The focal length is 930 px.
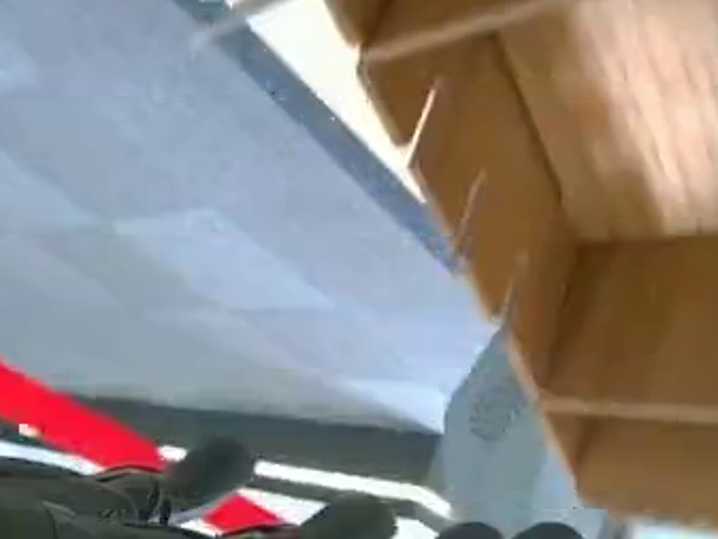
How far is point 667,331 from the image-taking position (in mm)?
233

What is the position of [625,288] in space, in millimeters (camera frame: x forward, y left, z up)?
(250, -72, -5)

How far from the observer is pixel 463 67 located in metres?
0.234

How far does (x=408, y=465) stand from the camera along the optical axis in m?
3.409

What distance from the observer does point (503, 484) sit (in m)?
1.307

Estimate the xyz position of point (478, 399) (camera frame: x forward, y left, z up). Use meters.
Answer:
(1.420, -0.184, -0.202)

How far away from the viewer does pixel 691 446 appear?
239 millimetres

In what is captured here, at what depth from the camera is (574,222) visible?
26.5cm

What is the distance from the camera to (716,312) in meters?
0.228

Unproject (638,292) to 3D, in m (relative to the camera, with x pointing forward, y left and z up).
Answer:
(0.246, -0.074, -0.006)

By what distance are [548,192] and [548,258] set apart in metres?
0.019

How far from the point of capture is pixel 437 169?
226 millimetres

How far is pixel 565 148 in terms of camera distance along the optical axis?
252 millimetres
